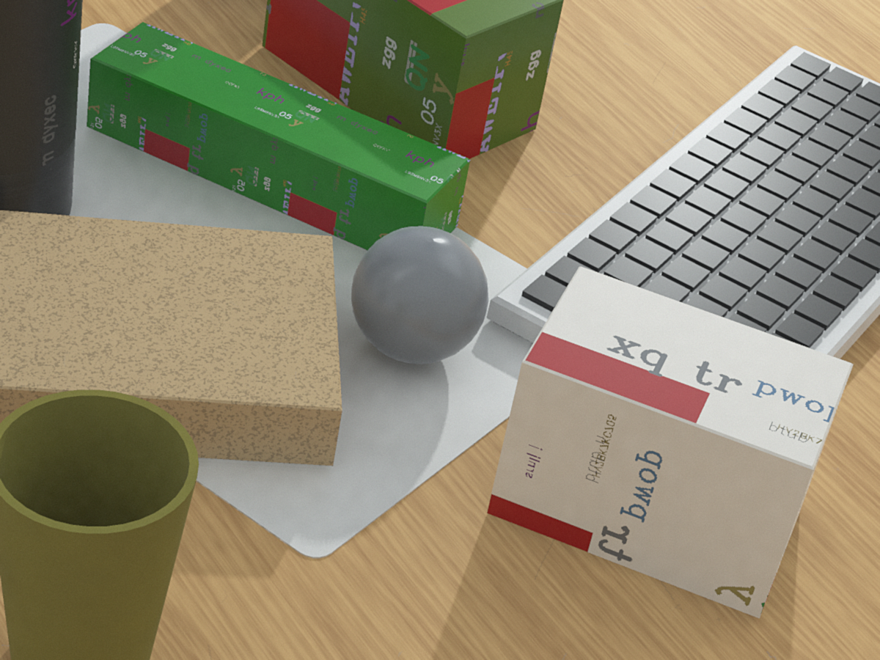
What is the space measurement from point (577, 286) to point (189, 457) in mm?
194

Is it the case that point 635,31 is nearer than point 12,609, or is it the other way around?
point 12,609

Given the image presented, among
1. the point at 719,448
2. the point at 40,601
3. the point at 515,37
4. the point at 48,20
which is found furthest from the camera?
the point at 515,37

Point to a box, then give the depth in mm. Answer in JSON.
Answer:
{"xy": [270, 139], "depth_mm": 912}

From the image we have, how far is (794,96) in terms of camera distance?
1.05 metres

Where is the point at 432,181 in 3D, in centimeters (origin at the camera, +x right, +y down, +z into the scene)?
(-0.3, -6.5, 90.2)

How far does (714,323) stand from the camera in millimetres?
788

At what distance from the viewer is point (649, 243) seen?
0.93m

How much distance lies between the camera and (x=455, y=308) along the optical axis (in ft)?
2.73

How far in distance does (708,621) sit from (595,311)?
12.4cm

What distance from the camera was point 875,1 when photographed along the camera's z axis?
3.862 ft

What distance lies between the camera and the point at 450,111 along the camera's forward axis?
3.140 feet

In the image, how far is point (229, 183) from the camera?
937 millimetres

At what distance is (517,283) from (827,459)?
15.1 centimetres

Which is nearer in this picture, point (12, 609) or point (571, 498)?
point (12, 609)

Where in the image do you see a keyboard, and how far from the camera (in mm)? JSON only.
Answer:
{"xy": [745, 215], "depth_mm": 957}

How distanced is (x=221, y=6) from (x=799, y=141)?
0.30m

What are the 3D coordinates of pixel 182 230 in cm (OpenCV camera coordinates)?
(-10.7, -4.1, 86.1)

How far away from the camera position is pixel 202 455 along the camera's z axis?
0.80 meters
